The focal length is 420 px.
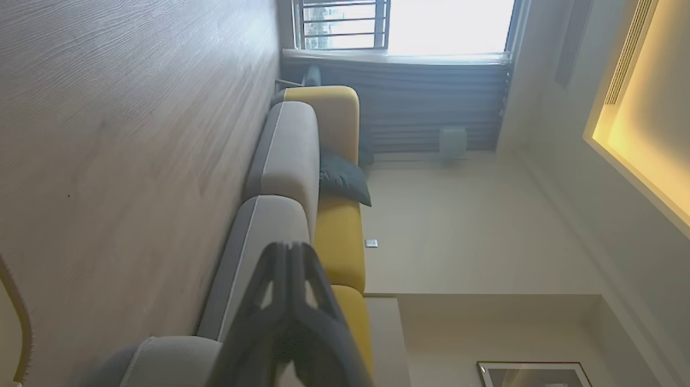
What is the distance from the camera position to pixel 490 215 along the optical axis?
146.33 inches

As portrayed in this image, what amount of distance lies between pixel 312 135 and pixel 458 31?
2515 mm

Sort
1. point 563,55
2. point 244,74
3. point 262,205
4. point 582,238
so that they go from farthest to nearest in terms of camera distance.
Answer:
point 563,55, point 582,238, point 244,74, point 262,205

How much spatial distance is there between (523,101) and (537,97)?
0.135 meters

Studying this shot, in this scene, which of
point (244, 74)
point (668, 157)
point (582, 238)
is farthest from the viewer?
point (582, 238)

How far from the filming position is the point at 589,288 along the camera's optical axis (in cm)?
306.8

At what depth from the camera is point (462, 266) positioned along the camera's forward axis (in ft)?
10.152

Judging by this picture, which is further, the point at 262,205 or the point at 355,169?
the point at 355,169

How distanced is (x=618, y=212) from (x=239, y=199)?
298.0cm

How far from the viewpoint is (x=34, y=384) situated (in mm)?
612

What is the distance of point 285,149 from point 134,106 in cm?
138.5

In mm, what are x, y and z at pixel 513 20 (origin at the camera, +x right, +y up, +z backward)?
(1649, 1712, -4327)

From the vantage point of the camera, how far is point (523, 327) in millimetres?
3148

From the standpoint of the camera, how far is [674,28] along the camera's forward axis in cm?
303.9

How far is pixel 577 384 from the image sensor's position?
2731 mm

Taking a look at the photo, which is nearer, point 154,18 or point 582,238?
point 154,18

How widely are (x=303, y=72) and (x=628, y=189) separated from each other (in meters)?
2.767

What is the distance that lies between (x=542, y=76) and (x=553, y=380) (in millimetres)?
2859

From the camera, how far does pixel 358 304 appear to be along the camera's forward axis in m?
2.236

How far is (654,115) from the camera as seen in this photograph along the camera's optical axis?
10.713 ft

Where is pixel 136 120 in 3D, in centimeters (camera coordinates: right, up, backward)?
(-52.7, 18.5, -100.4)

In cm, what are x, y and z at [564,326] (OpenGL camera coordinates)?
(158.8, -97.9, -318.4)

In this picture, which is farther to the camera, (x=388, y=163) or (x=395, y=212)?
(x=388, y=163)
